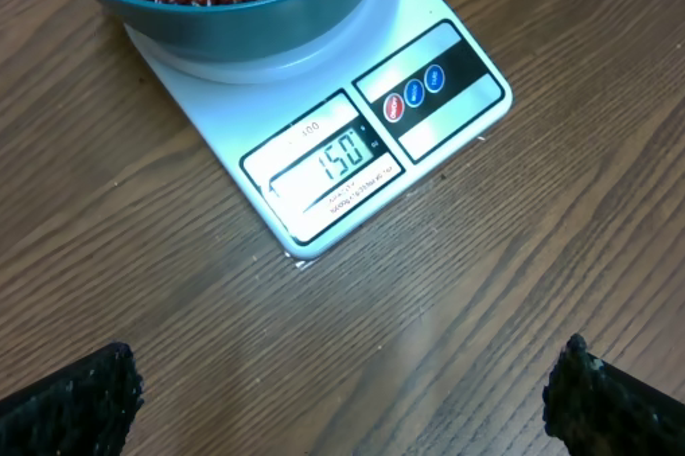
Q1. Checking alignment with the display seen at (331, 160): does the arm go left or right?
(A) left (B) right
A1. (A) left

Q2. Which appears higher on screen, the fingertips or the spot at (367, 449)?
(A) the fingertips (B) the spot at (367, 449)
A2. (A) the fingertips

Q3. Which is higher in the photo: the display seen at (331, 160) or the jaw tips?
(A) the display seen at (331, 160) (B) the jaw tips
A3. (A) the display seen at (331, 160)

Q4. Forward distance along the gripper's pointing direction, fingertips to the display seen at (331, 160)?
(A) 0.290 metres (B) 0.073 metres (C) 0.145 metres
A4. (C) 0.145 metres

